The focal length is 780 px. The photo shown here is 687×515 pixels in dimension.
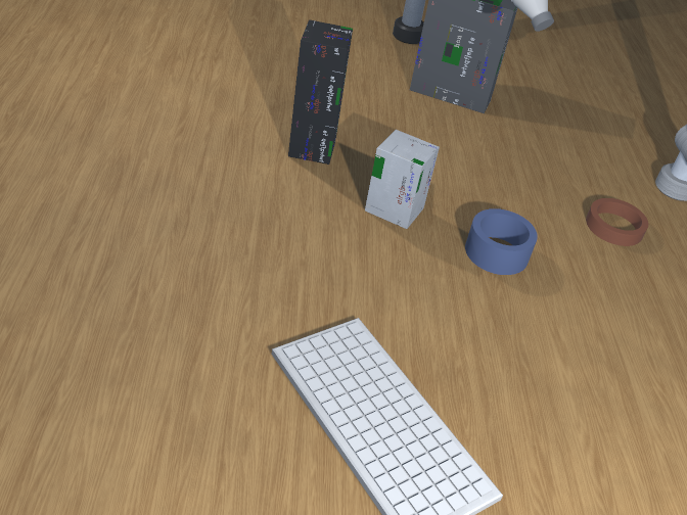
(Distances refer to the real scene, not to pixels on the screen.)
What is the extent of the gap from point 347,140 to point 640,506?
77.7 centimetres

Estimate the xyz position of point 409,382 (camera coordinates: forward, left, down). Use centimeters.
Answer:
(96.9, -8.2, 15.5)

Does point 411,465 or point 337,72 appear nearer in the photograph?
point 411,465

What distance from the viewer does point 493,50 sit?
56.99 inches

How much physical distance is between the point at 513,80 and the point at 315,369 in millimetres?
953

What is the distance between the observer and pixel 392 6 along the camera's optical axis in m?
1.854

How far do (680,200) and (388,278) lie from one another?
2.025 ft

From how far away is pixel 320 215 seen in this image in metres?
1.219

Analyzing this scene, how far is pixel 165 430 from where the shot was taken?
0.887 metres

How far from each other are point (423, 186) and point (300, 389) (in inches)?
16.31

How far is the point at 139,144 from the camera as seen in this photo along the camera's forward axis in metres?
1.293

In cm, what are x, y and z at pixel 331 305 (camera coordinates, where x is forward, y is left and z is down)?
(107.3, 1.6, 6.5)

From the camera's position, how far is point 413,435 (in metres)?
0.906

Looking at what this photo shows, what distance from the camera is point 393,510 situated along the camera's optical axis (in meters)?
0.833

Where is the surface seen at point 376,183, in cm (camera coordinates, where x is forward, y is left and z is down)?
(120.0, -5.1, -11.4)

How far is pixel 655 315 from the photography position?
1149mm

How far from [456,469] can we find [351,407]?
14.1cm

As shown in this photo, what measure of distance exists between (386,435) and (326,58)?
59.6 cm

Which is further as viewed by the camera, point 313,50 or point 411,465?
point 313,50

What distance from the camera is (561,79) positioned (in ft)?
5.557
